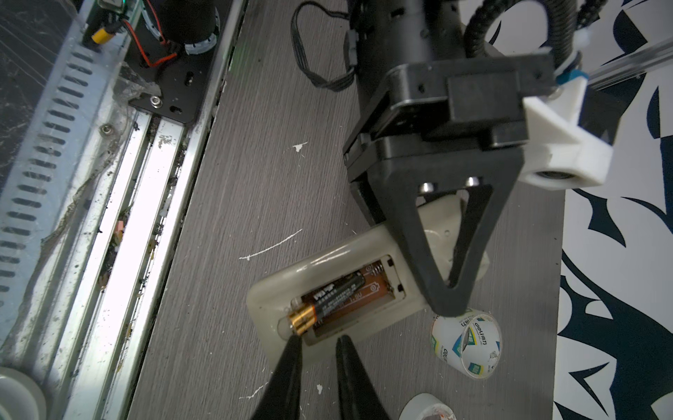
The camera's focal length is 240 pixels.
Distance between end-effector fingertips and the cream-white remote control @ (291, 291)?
Around 1.2 in
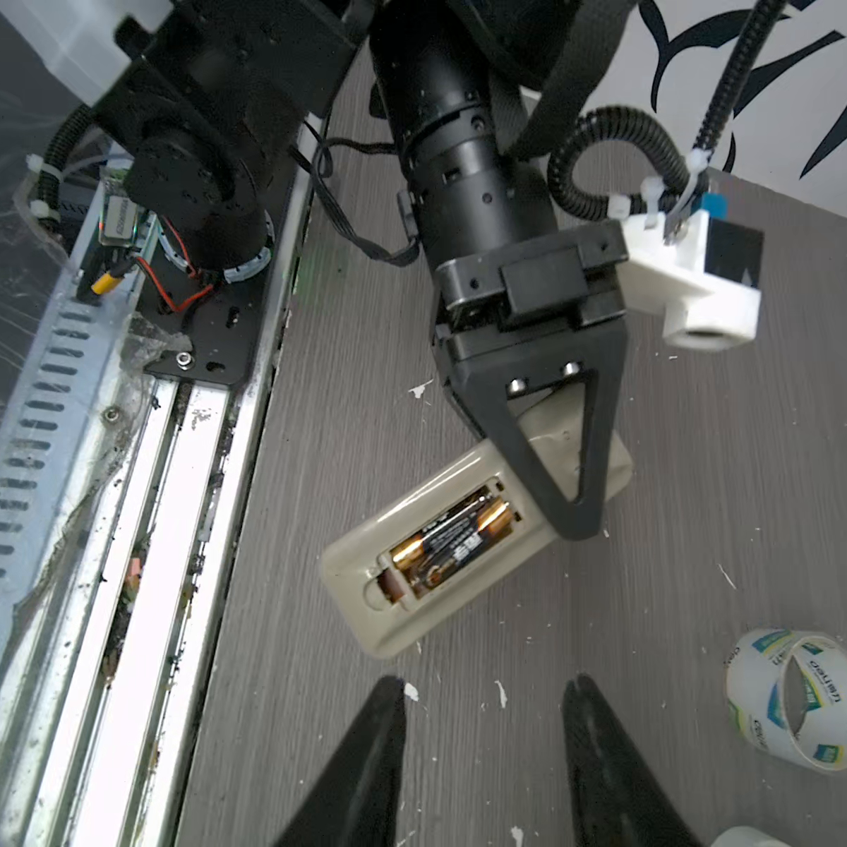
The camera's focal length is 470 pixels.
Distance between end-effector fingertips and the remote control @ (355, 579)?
Around 3.9 in
